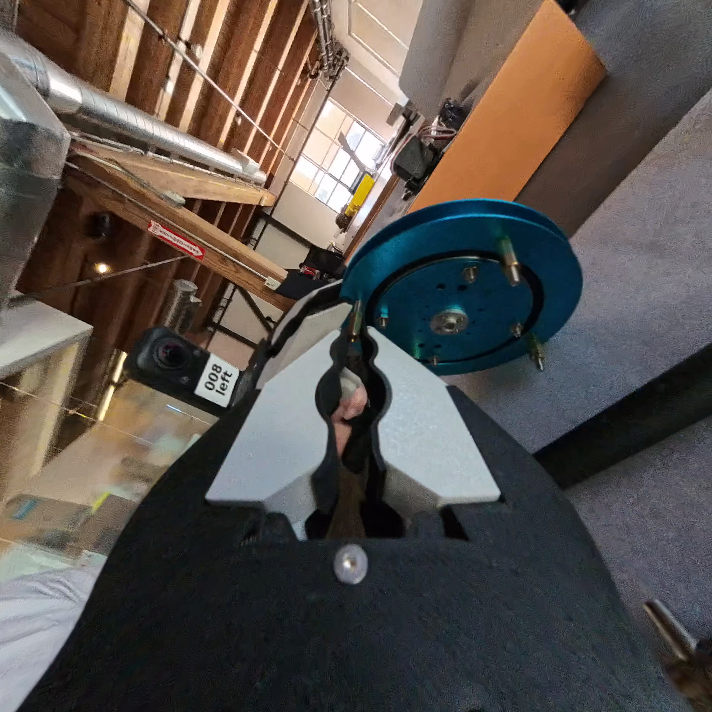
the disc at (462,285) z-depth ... 14 cm
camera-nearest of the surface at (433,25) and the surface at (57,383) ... the surface at (433,25)
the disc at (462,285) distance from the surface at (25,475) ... 495 cm
